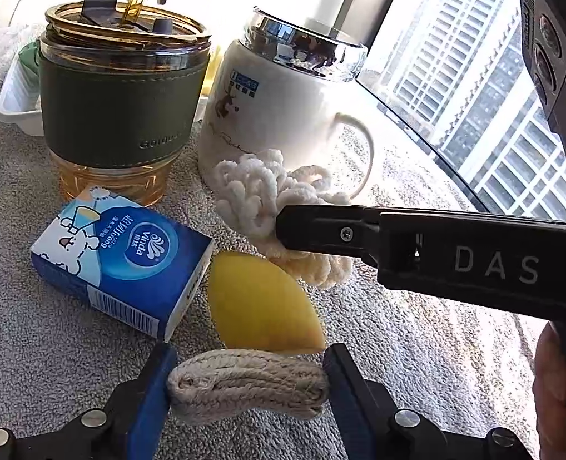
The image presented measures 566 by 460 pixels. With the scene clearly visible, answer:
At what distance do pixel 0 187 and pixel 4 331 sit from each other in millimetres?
106

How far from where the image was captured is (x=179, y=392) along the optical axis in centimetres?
9.3

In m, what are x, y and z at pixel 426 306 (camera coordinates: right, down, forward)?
(0.102, 0.051, 0.224)

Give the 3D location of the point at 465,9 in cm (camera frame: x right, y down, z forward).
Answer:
(56.6, -68.0, 77.5)

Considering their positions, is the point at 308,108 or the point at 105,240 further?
the point at 308,108

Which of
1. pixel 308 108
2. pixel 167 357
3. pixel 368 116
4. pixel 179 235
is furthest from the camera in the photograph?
pixel 368 116

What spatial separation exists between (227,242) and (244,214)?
5.1 centimetres

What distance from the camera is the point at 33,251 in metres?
0.12

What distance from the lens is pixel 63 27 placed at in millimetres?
105

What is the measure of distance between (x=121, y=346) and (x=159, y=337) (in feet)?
0.06

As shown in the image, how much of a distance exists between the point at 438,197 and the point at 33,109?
41.5 centimetres

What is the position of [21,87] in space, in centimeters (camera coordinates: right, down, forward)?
(-23.0, -13.9, 22.6)

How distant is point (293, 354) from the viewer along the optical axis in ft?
0.44

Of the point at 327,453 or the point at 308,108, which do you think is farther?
the point at 308,108

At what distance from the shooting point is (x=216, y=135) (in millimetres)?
204

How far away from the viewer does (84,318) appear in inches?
5.33

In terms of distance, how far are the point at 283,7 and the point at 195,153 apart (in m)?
0.67

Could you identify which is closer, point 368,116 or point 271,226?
point 271,226

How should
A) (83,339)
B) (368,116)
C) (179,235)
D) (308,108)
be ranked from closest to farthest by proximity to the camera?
(83,339)
(179,235)
(308,108)
(368,116)

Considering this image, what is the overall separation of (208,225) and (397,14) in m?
0.85

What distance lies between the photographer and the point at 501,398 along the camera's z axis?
0.19m

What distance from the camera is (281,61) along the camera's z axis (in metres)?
0.17

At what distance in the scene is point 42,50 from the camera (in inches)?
4.46
